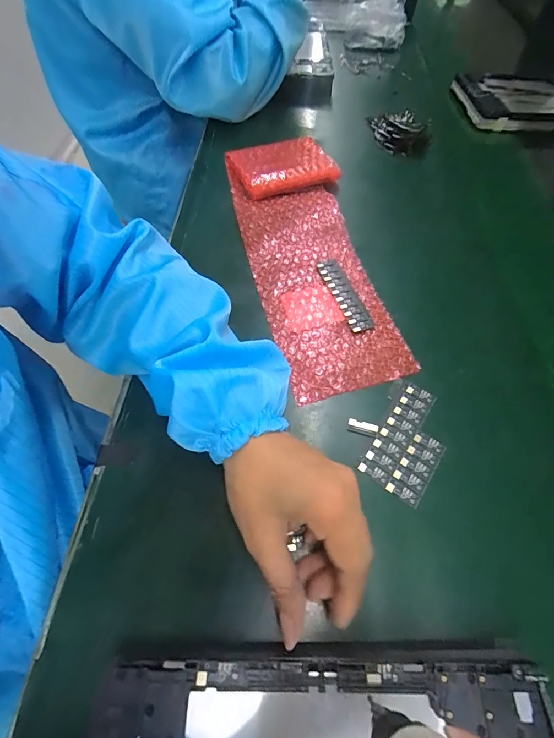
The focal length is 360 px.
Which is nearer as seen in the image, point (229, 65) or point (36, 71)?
point (229, 65)

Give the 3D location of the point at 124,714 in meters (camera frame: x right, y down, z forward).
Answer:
(-0.080, 0.180, 0.203)

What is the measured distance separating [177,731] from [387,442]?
0.21m

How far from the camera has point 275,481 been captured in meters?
0.22

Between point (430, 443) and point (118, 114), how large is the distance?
0.71m

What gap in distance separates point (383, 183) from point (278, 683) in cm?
56.9

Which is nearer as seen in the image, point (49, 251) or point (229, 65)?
point (49, 251)

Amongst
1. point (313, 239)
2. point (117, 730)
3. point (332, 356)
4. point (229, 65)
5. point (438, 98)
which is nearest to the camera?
point (117, 730)

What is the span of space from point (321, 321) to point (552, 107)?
630 mm

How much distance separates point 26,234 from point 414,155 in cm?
51.2

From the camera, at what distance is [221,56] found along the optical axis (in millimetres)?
448

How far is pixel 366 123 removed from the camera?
0.54 m

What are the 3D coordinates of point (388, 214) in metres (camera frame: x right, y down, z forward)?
(0.173, -0.241, 0.530)

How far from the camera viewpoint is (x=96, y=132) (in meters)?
0.61

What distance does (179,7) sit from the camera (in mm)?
414

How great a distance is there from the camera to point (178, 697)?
0.21m

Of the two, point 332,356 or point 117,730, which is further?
point 332,356

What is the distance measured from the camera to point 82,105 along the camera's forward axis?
1.896 ft

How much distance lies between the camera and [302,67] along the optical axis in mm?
569

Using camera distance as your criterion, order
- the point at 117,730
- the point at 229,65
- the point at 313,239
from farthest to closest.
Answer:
the point at 229,65 > the point at 313,239 > the point at 117,730

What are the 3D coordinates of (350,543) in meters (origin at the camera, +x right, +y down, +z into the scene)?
(0.040, 0.093, 0.197)

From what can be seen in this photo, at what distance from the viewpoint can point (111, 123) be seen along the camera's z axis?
60.6 cm

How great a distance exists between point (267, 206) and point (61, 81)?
17.96 inches
